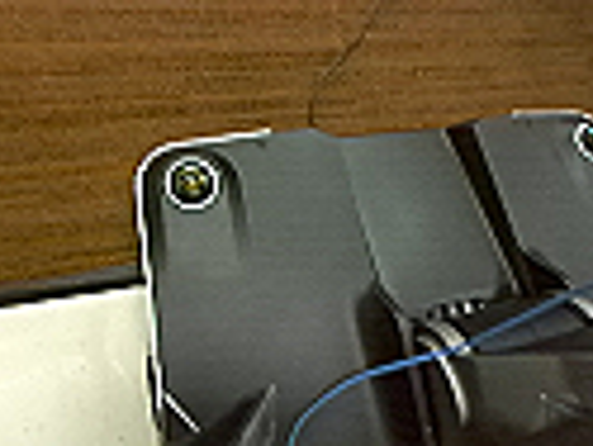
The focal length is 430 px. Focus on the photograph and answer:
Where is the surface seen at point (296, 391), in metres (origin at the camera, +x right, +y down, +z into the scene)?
(0.001, 0.158, 0.404)

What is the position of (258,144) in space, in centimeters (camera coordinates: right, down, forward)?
(-4.1, -8.7, 48.5)

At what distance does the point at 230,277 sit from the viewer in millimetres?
435

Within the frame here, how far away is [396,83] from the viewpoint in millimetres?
846

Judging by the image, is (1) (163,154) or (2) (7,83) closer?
(1) (163,154)

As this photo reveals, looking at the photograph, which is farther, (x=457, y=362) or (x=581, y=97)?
(x=581, y=97)

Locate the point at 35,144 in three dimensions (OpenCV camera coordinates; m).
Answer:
(-0.410, -0.124, 0.723)

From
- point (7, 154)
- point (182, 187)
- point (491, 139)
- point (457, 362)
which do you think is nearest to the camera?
point (457, 362)

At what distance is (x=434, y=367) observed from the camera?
368mm

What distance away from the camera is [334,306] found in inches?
17.13

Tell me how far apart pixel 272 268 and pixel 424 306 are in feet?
0.59

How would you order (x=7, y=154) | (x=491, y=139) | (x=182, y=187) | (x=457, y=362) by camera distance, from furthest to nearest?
(x=7, y=154) > (x=491, y=139) > (x=182, y=187) > (x=457, y=362)

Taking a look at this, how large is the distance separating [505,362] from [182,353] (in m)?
0.28

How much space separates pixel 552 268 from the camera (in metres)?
0.49

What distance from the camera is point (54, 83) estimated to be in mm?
759

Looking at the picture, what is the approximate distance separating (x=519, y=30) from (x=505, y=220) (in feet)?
2.04

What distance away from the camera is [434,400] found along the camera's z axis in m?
0.37

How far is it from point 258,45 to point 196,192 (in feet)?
1.62

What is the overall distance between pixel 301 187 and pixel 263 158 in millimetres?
52

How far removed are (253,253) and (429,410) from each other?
223 mm

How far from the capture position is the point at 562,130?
1.882ft

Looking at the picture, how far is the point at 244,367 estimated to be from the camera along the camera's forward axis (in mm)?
411

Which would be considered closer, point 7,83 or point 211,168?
point 211,168
